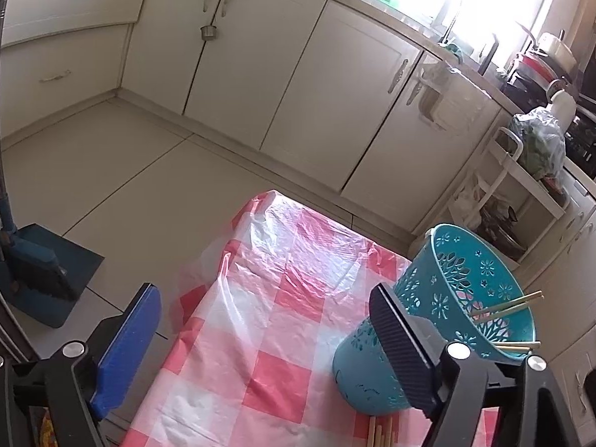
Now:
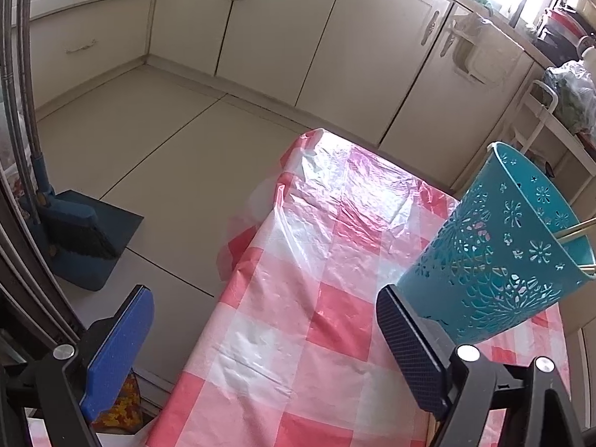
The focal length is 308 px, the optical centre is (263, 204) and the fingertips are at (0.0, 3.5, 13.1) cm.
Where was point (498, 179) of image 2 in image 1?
[429, 270]
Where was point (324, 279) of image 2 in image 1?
[262, 347]
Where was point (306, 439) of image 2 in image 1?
out of view
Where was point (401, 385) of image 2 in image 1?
[336, 443]
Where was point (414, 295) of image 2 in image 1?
[349, 364]
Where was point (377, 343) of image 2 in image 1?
[312, 406]
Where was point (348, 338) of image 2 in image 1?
[283, 402]
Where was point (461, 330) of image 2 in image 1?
[393, 398]
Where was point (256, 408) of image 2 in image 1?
out of view
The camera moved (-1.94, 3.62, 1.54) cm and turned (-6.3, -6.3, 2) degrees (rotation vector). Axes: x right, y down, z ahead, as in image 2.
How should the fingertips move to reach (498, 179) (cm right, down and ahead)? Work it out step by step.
Match in image 1: (429, 270)
Lens distortion: too large to triangulate
Estimated depth: about 15.4 cm
Right of the camera: about 15.0 cm
Down from the camera: about -1.6 cm
From the fingertips = (right, down, depth) - fingertips = (15.0, -1.6, 15.4) - (0.0, 3.5, 13.1) = (15.0, -5.1, 2.3) cm
Would the fingertips close on that exact spot? no
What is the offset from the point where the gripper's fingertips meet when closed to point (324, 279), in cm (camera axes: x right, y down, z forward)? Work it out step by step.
Match in image 1: (262, 347)
Lens distortion: too large to triangulate
Estimated depth: about 25.0 cm
Right of the camera: about 5.2 cm
Down from the camera: about 6.2 cm
From the fingertips = (right, down, depth) - fingertips = (5.2, 6.2, 25.0) - (0.0, 3.5, 13.1) = (5.2, 2.7, 11.9) cm
Would the fingertips close on that exact spot? no
